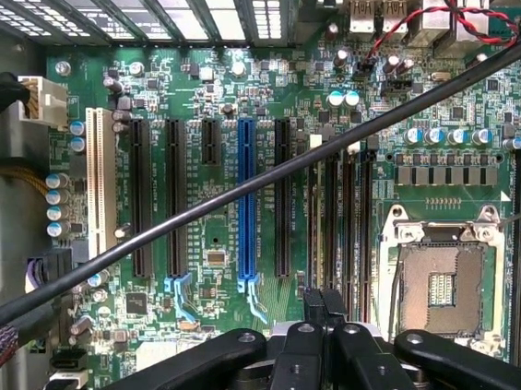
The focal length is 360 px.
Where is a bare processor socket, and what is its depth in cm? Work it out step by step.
Location: (444, 283)
Edge pixels: (380, 277), (504, 280)
Apparent span = sqrt((504 - 380)**2 + (280 - 277)**2) = 124 px
Real span ~ 7.6 cm
Depth = focal length * real span / apparent span = 360 * 7.6 / 124 = 22.1 cm
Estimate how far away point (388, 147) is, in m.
0.215
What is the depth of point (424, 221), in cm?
21.6
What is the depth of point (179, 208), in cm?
21.2
